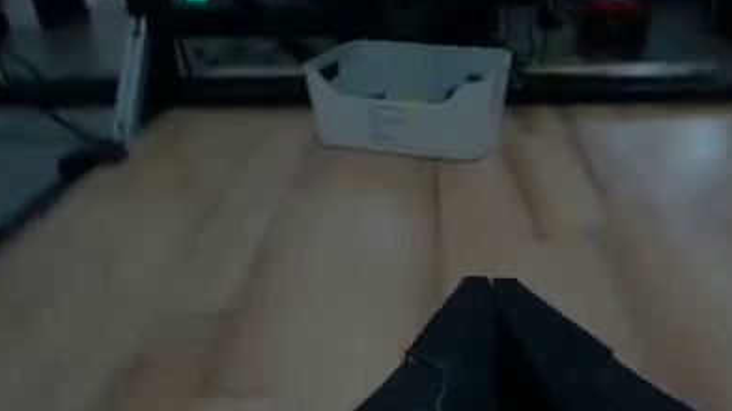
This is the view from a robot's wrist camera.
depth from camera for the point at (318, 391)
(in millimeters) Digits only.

328

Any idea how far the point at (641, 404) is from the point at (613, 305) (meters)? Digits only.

0.343

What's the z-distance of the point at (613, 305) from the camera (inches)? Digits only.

14.7

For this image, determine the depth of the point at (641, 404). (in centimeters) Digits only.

6.0

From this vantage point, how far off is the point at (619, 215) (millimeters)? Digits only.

477

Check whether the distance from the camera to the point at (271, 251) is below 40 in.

yes

